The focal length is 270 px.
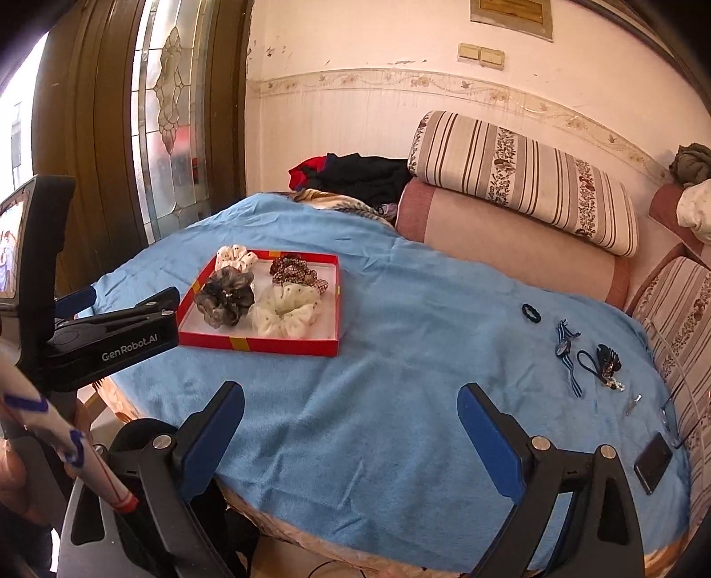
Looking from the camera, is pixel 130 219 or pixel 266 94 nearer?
pixel 130 219

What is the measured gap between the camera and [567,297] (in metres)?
0.60

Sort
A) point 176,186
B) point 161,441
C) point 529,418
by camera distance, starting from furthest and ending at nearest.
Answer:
1. point 176,186
2. point 529,418
3. point 161,441

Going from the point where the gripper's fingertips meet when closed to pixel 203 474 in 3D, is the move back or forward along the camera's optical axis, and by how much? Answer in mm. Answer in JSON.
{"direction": "back", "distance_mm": 61}

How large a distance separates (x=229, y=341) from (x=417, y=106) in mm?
1015

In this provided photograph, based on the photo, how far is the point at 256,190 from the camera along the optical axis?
51.98 inches

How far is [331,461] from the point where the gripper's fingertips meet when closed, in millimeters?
186

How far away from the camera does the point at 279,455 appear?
0.26 metres

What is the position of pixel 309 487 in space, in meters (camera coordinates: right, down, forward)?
(-0.043, 0.187, 0.236)

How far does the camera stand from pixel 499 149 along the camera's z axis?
61.0 cm

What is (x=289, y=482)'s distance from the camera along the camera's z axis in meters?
0.24

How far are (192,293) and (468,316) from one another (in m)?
0.52

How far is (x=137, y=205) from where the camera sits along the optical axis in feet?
2.48

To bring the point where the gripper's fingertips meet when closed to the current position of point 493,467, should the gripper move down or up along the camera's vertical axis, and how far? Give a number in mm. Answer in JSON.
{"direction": "down", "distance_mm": 21}

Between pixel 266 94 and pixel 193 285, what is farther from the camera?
pixel 266 94

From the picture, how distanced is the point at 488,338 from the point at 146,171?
1.24 metres

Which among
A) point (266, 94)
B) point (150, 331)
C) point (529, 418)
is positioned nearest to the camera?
point (150, 331)

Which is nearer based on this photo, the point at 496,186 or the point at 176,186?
the point at 496,186

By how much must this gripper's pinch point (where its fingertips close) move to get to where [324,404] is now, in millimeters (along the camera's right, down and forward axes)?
(-34, 82, 187)

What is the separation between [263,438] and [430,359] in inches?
10.39

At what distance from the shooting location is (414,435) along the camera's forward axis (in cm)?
29.2

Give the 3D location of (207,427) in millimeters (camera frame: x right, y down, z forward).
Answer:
(-49, 41, 78)

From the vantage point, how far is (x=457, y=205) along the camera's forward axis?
70.1 centimetres

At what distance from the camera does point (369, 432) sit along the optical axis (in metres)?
0.29

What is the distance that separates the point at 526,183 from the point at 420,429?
2.221ft

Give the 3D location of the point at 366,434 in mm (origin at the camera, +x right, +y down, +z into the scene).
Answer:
(18, 147, 291)

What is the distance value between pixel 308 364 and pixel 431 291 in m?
0.31
